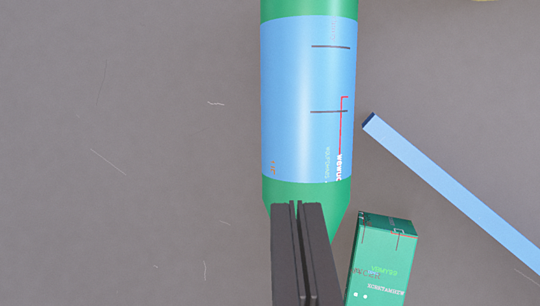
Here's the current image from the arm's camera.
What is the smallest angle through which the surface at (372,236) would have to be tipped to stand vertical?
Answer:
Around 90 degrees
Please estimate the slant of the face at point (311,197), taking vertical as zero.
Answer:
Around 75 degrees
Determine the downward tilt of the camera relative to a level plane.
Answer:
Around 72 degrees
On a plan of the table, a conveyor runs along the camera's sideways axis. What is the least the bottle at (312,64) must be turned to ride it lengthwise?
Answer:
Around 90 degrees
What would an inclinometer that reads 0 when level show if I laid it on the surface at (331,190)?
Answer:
Around 39 degrees
